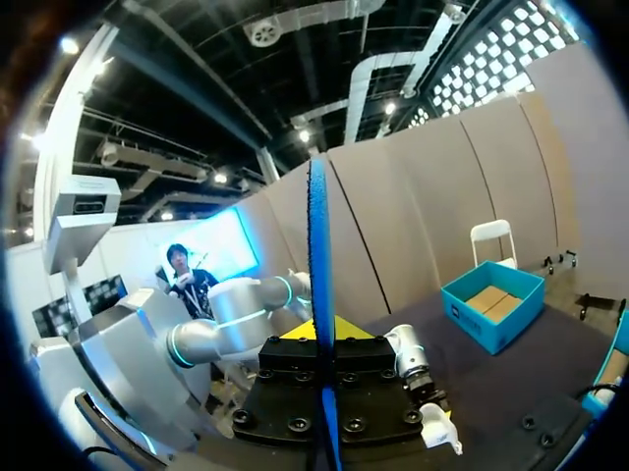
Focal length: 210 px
Q: Pixel 235,384 is how far from the camera, in cm? Round it.
A: 139cm
Q: Find the depth of pixel 349,284. [cm] Round it.
A: 186cm
Q: Estimate the distance that separates pixel 255,201 and pixel 276,119. [cm] Round it.
A: 410cm
Q: Tell me the distance from the viewpoint to pixel 457,137. [cm] Round it.
A: 155cm
Q: Tell me which of pixel 276,119 and pixel 255,201 is more distant from the lens.
A: Pixel 276,119
Q: How much distance separates the camera from pixel 485,128, in cm? Round it.
A: 136cm
